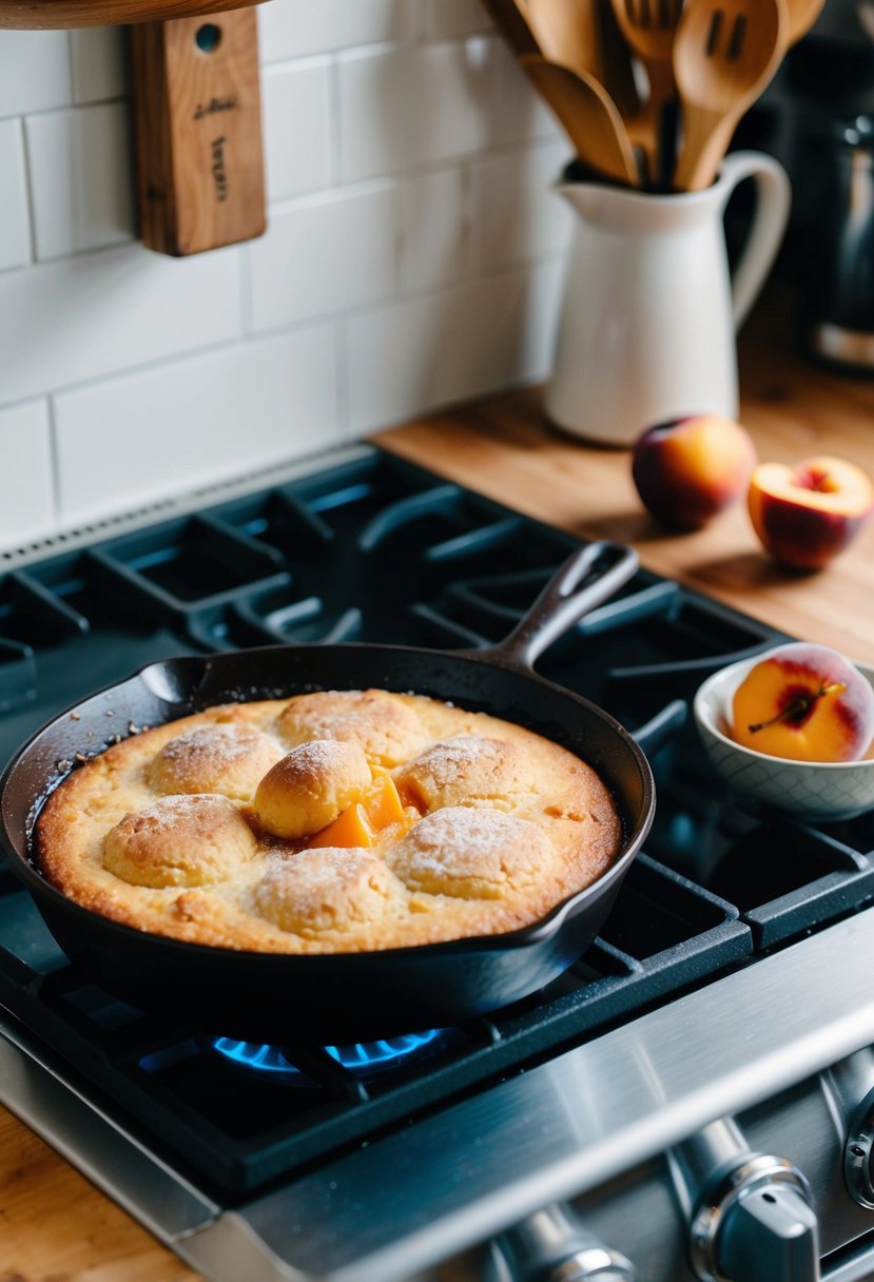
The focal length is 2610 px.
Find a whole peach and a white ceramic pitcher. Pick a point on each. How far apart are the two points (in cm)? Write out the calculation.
Whole peach: at (693, 468), depth ≈ 148.1 cm
White ceramic pitcher: at (659, 303), depth ≈ 156.3 cm
Offset in the image plane ≈ 10.5 cm
Depth offset = 156.3 - 148.1 = 8.2 cm
Straight-line distance = √(offset in the image plane² + depth offset²) = √(10.5² + 8.2²) = 13.3 cm
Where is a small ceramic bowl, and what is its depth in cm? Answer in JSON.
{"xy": [778, 771], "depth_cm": 124.8}
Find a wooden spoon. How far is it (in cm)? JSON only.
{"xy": [586, 117], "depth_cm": 152.9}
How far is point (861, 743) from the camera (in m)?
1.25
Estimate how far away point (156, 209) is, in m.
1.43
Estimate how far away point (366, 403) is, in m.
1.63
